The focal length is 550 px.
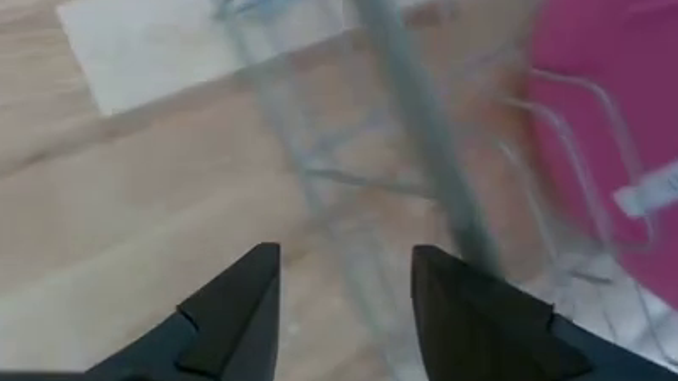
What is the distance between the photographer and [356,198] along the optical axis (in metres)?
0.246

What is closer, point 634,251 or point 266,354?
point 266,354

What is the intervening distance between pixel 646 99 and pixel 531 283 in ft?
0.380

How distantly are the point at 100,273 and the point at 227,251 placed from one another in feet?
0.160

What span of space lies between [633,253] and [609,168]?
0.041 metres

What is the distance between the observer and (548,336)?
7.0cm

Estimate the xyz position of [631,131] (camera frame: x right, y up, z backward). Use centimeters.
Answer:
(11.7, 2.4, -22.9)

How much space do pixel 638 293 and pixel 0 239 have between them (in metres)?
0.330

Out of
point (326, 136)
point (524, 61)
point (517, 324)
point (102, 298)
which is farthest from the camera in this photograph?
point (524, 61)

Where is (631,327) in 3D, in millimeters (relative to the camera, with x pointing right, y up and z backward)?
(169, -80, -335)

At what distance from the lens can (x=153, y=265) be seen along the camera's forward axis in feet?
0.667

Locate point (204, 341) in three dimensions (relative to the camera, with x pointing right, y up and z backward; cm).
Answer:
(-1.6, -1.8, -6.5)

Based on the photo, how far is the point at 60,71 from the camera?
0.186 m

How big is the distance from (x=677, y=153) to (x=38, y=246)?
0.236 metres

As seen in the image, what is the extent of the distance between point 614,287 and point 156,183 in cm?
26.4

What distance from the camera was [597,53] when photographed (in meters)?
0.230

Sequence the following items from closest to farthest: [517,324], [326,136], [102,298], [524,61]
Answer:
[517,324]
[102,298]
[326,136]
[524,61]

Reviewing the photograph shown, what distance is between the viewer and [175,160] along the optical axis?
0.679 ft

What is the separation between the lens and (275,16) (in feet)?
0.740

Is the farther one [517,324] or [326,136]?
[326,136]

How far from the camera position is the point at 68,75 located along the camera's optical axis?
0.188 meters

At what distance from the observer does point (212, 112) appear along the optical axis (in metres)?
0.214

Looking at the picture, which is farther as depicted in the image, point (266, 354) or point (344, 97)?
point (344, 97)
